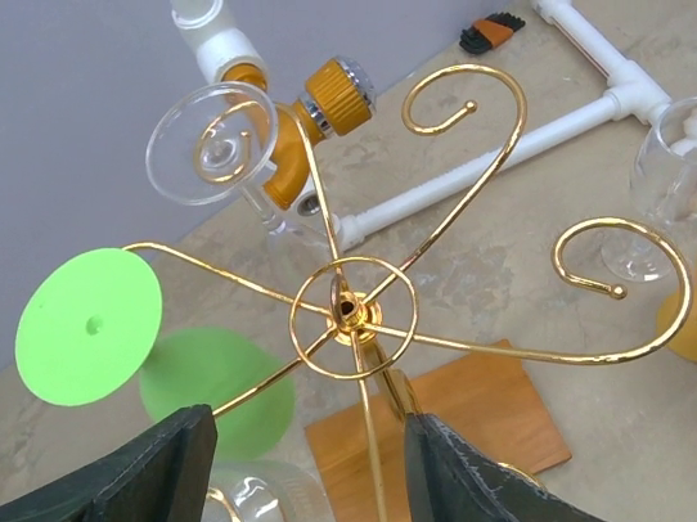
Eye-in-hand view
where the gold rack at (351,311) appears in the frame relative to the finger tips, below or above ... above
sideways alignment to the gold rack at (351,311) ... right: 0.015 m
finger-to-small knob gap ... 0.208 m
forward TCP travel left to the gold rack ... 0.075 m
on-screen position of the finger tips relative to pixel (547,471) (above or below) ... above
